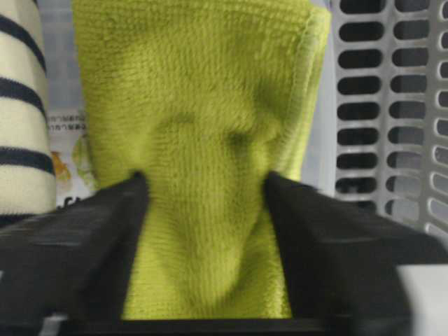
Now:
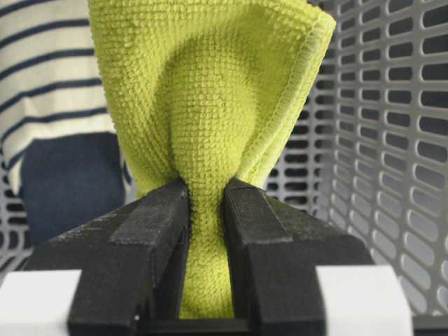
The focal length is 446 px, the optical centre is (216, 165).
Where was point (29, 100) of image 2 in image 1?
out of view
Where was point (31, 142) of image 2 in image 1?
out of view
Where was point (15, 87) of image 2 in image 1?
out of view
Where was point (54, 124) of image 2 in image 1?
out of view
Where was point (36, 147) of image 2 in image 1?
out of view
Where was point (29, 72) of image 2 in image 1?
out of view
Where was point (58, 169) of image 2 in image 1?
out of view
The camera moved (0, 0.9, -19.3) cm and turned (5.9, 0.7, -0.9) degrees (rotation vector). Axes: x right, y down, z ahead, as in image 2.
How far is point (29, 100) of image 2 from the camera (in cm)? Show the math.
Match in image 1: out of view, so can't triangulate
Depth by eye ≈ 32.2 cm
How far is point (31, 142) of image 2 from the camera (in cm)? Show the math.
Match in image 1: out of view, so can't triangulate
Depth by eye ≈ 33.3 cm
